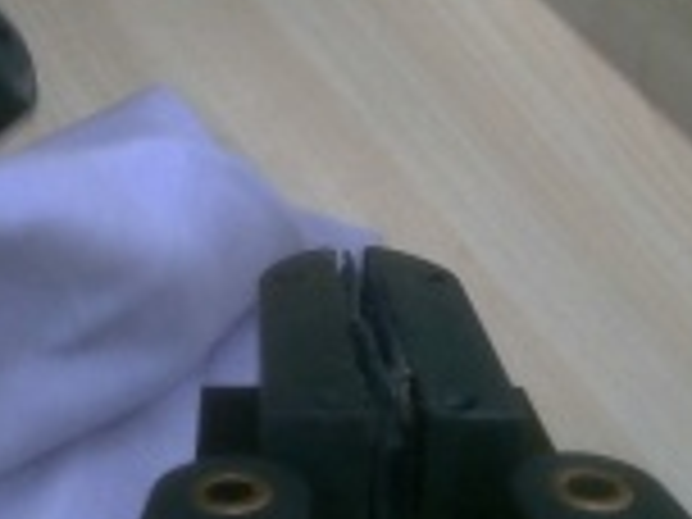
Need depth of point 516,97 from the camera. Answer in metres. Format: JSON
=> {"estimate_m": 0.212}
what is distance of point 407,34 to the camera
Answer in metres. Format: JSON
=> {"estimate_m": 0.219}
Give the depth of point 66,466 relative to the camera. Answer in metres. Format: JSON
=> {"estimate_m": 0.164}
Q: distance between point 516,97 and point 407,34? Answer in metres. Format: JSON
=> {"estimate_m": 0.028}
Compute the norm of the vector from point 66,466 to point 34,47. Answer in metres. Format: JSON
=> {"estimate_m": 0.097}
0.03m: is point 553,493 farther than that from the camera? Format: JSON
=> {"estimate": true}
